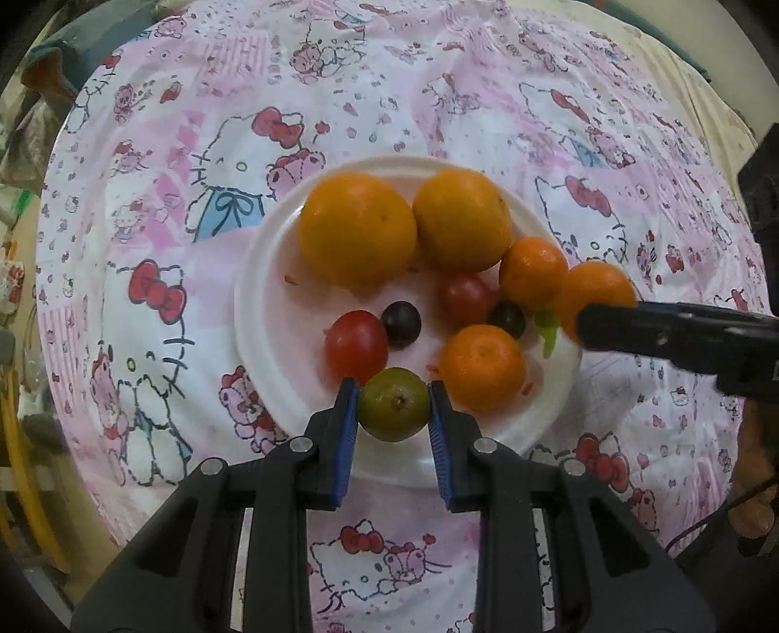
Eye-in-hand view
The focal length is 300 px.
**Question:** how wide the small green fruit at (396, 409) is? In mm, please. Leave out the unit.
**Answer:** 26

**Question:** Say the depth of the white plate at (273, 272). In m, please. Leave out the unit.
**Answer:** 0.155

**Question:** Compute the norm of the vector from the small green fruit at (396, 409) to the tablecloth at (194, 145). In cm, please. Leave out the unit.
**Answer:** 25.3

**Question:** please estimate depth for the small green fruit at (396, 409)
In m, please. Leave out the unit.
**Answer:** 0.100

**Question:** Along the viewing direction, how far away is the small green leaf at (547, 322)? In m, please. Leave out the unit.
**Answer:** 0.168

